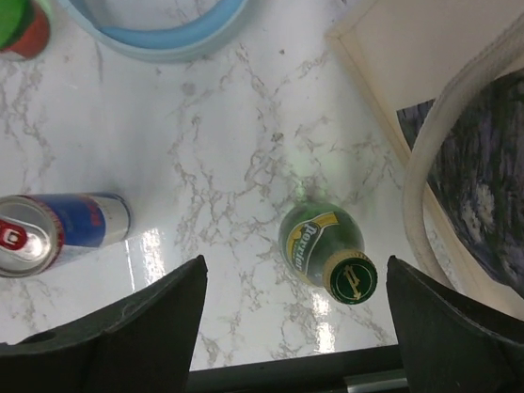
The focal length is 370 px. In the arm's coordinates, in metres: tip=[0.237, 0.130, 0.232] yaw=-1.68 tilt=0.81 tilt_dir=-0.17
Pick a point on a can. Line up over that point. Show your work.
Can: at (47, 229)
Spot straight below the gripper: (285, 232)
Gap right in the image ≈ -0.148 m
Gap up in the image ≈ 0.009 m
Image right, in the arm's axes = (cos(yaw), sin(yaw)) = (cos(-1.68), sin(-1.68)) = (-0.109, -0.994)
Image up, in the arm's axes = (-sin(yaw), cos(yaw)) = (0.994, -0.109)
Move = gap right × image right + gap up × image up = -0.148 × (-0.109, -0.994) + 0.009 × (0.994, -0.109) = (0.025, 0.146) m
Goal = tip + move = (0.237, 0.130) + (0.025, 0.146) = (0.262, 0.276) m
Distance to move = √(0.025² + 0.146²) = 0.148 m
Lined up to begin with (within 0.02 m)? 0.148 ≥ 0.02, so no
